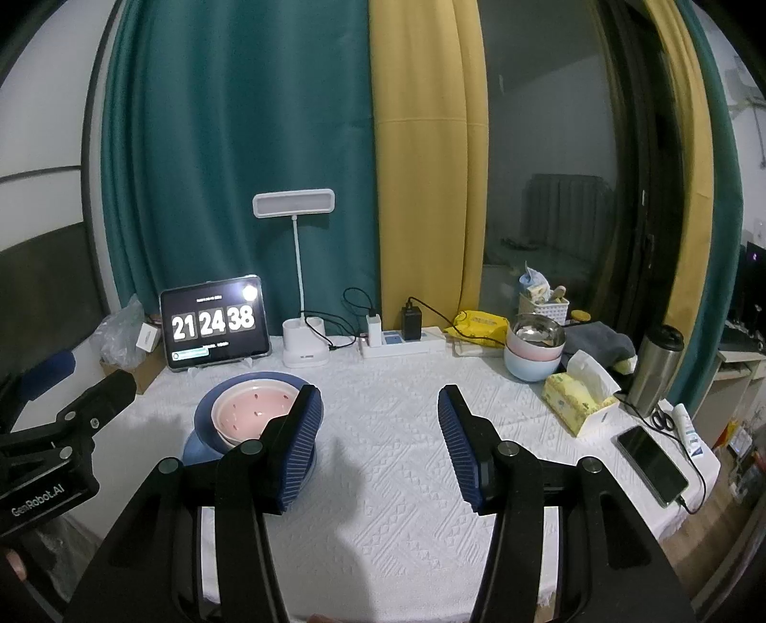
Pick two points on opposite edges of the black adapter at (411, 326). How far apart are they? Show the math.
Actual size ≈ 8.3 cm
Edge pixels: (411, 303), (411, 340)
Size in pixels = 340 − 303 = 37 px
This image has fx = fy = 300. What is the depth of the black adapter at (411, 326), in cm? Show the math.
Distance from the camera = focal length × actual size ÷ size in pixels = 300 × 8.3 ÷ 37 = 67.3 cm
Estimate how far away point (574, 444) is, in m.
0.350
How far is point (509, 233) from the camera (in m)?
1.029
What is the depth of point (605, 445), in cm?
32.9
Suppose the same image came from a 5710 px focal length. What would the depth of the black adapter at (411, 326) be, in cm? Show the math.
Distance from the camera = focal length × actual size ÷ size in pixels = 5710 × 8.3 ÷ 37 = 1280.9 cm
